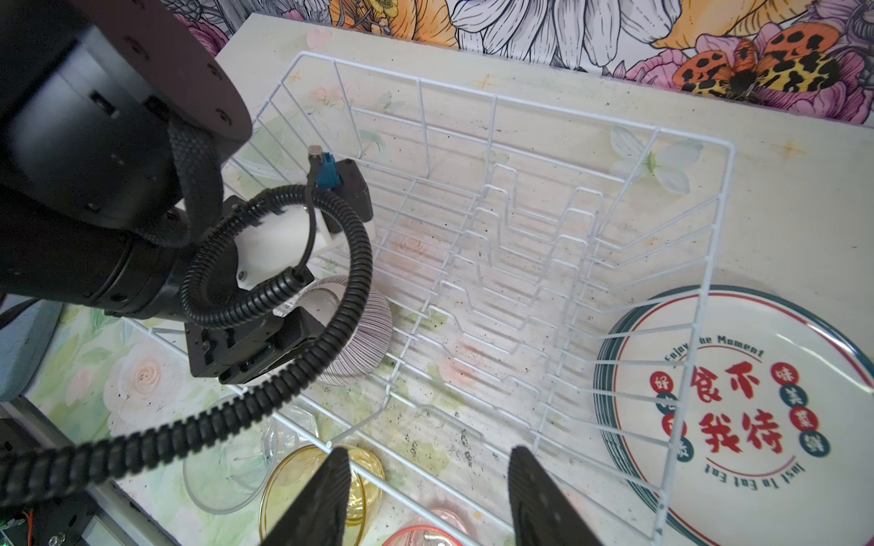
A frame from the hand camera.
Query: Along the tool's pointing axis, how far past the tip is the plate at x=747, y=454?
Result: ~0.098 metres
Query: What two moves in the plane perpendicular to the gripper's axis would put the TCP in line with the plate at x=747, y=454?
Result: 0.256 metres right, 0.131 metres down
